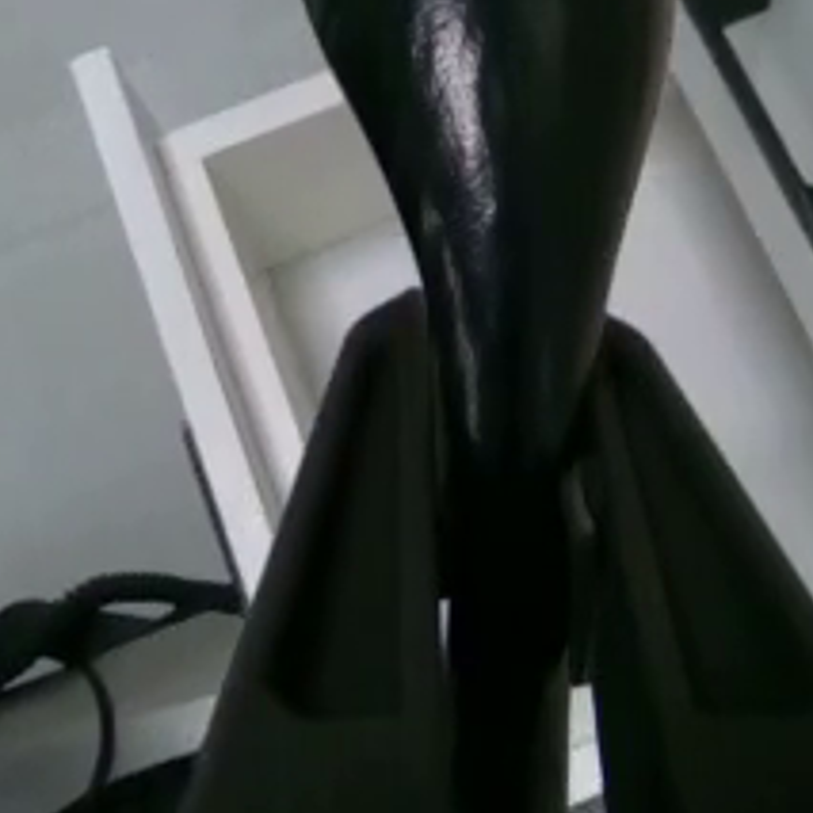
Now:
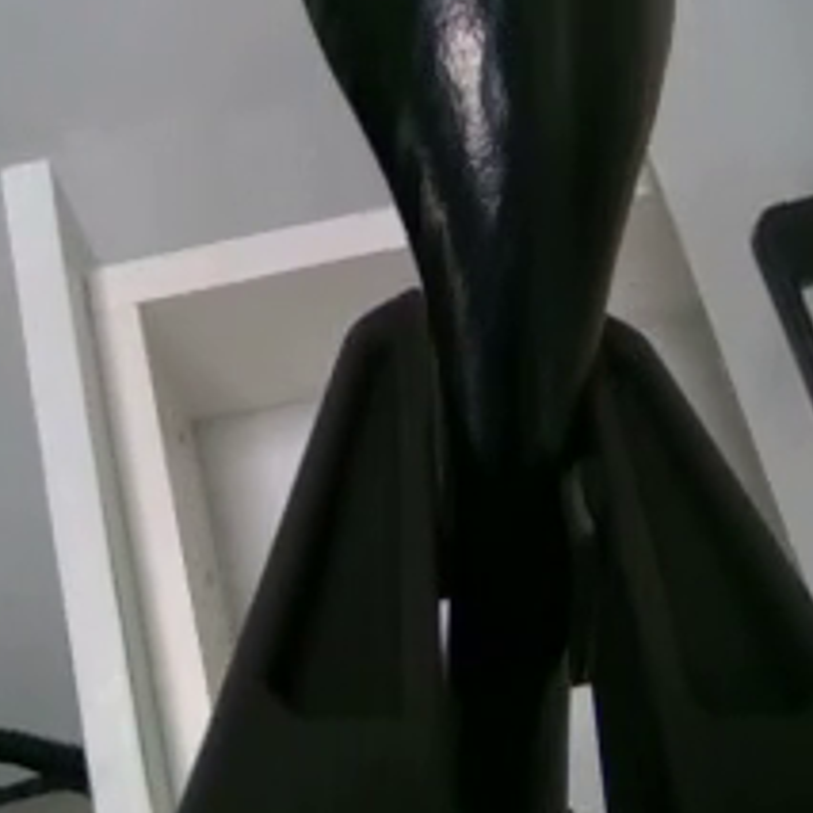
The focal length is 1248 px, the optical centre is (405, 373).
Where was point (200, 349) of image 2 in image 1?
[261, 199]
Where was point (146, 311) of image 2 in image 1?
[211, 166]
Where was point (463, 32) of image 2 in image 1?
moved
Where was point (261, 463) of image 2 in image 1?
[327, 303]
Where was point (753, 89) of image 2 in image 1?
out of view
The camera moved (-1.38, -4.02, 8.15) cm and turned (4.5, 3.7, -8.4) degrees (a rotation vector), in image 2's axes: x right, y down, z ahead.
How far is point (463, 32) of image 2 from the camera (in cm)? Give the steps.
Same point in image 1: it moved, so can't triangulate
Depth by eye ≈ 10.8 cm
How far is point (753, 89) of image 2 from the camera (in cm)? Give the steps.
Same point in image 1: out of view, so can't triangulate
Depth by eye ≈ 35.7 cm
